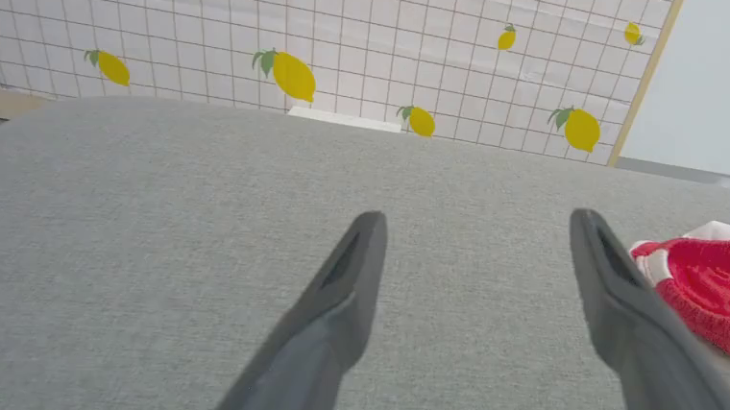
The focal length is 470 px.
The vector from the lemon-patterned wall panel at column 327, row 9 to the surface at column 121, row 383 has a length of 76.7 cm.
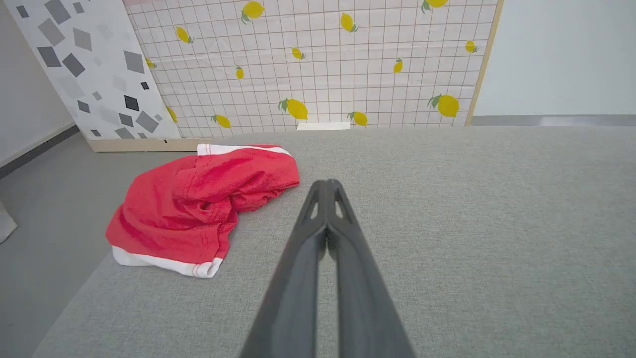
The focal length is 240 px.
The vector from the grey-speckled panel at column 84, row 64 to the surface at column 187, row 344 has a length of 125.8 cm.
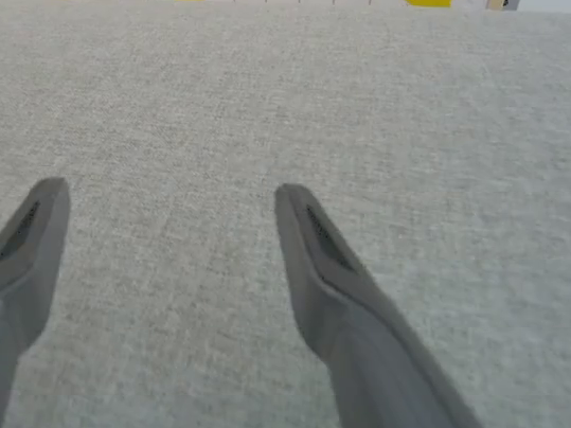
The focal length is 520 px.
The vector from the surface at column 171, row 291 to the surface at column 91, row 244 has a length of 2.8 cm.
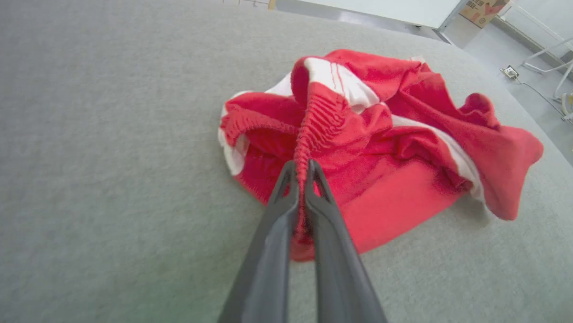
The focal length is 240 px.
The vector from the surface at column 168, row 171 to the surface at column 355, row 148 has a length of 10.7 cm.
